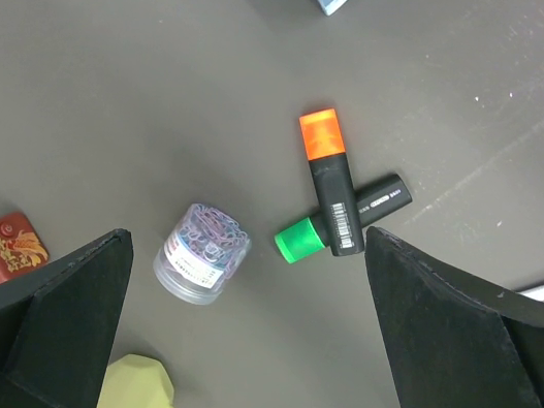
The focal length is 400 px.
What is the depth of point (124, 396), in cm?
32.5
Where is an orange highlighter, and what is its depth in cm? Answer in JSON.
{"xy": [319, 126], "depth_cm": 29.0}
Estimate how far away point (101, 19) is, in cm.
32.2
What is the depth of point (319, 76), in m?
0.30
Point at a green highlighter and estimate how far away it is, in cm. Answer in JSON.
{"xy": [386, 195], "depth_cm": 29.4}
